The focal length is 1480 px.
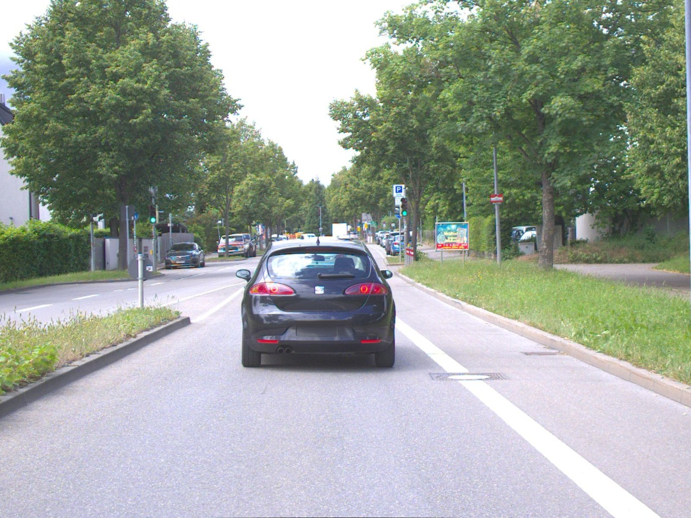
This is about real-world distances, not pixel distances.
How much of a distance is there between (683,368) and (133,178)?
155ft

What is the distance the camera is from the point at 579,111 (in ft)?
132

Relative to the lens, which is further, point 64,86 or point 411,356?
point 64,86

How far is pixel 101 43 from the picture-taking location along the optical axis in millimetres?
58816

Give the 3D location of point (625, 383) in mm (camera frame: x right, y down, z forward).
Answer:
(2889, 1284, 15312)

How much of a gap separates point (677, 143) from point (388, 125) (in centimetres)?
3518

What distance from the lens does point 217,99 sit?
58.7 metres

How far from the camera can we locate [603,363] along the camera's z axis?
17.2m

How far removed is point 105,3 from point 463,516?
175 feet

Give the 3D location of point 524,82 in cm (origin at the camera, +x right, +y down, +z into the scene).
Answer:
(505, -495, 4186)

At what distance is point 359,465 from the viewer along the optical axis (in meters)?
9.93

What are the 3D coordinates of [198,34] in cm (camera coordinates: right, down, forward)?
(-618, -942, 6227)

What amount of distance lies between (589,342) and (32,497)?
11376 millimetres

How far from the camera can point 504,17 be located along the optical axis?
43216mm

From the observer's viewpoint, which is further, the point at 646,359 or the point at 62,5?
the point at 62,5

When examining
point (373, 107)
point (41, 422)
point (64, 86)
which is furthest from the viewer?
point (373, 107)

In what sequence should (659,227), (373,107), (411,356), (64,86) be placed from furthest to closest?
(373,107) > (659,227) > (64,86) > (411,356)

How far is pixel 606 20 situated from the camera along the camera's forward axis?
42.6 m

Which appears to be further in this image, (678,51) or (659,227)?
(659,227)

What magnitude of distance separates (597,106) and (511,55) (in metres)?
4.03

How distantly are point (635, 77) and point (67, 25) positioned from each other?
995 inches

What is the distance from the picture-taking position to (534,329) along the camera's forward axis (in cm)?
2244

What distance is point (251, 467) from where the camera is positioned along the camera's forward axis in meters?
9.83
